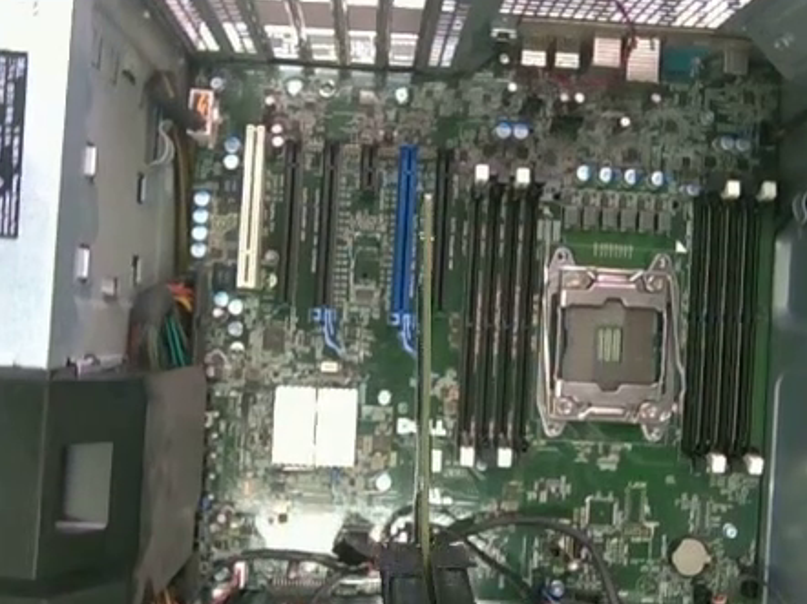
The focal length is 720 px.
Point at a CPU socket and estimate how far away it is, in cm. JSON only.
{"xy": [607, 320], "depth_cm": 39.4}
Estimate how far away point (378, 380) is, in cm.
39.2
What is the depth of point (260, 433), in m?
0.389
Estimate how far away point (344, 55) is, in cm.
38.0
